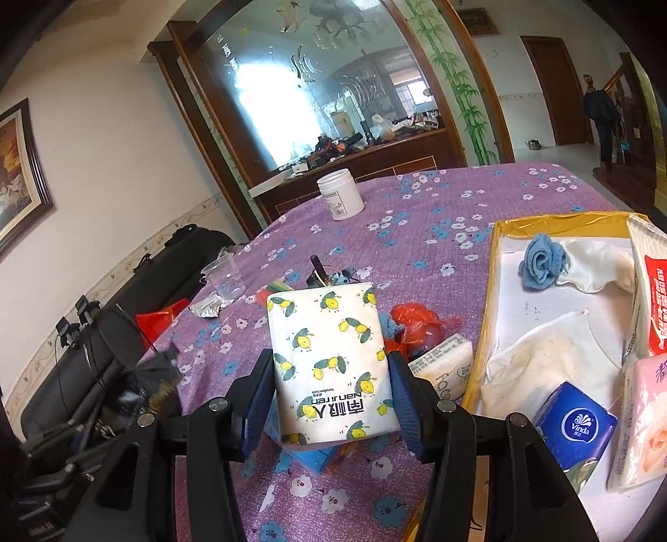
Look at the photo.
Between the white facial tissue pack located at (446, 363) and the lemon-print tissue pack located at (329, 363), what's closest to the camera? the lemon-print tissue pack
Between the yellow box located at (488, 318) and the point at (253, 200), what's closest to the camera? the yellow box located at (488, 318)
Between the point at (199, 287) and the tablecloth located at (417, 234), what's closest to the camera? the tablecloth located at (417, 234)
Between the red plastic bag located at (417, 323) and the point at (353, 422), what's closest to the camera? the point at (353, 422)
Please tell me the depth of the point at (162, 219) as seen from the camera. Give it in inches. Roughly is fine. 56 in
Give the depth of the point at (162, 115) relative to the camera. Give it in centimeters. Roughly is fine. 132 cm
